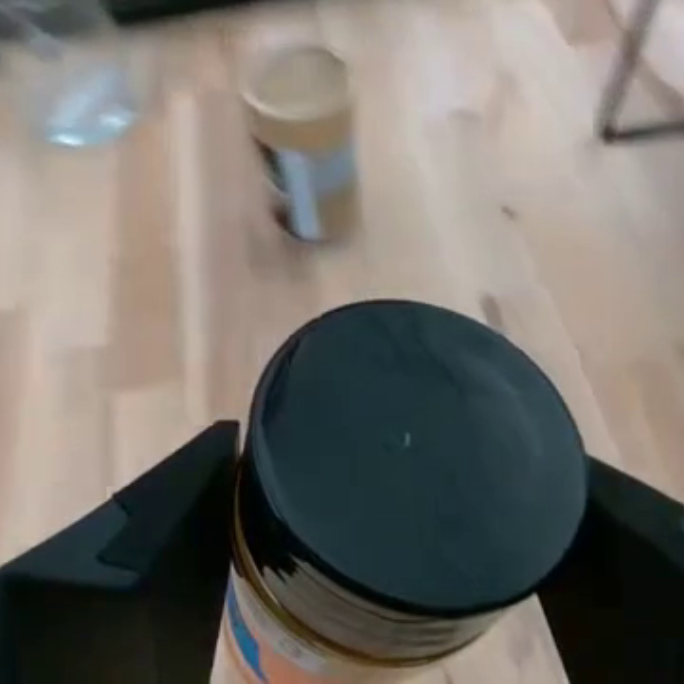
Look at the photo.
I need the width of the black lid. Don't use digits.
Answer: four centimetres
